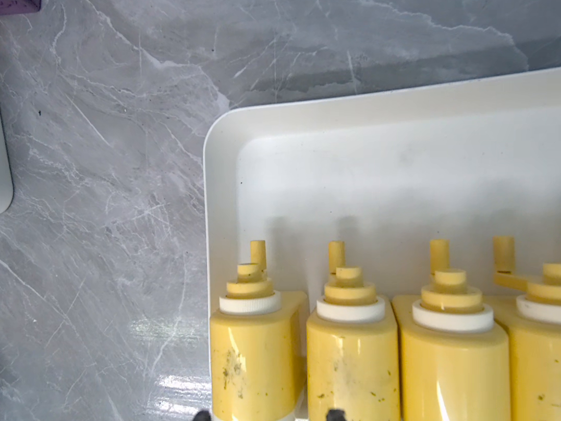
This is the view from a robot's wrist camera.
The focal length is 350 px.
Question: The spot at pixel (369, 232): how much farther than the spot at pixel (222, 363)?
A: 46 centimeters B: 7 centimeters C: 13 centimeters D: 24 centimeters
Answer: B

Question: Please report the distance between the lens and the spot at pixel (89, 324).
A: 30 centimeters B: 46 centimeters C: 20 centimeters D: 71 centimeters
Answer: A

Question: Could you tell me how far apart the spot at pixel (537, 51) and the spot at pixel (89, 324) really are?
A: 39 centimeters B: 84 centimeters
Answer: A

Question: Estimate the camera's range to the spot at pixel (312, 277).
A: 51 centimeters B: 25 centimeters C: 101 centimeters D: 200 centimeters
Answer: B

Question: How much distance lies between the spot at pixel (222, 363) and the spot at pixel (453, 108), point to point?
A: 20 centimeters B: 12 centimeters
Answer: A

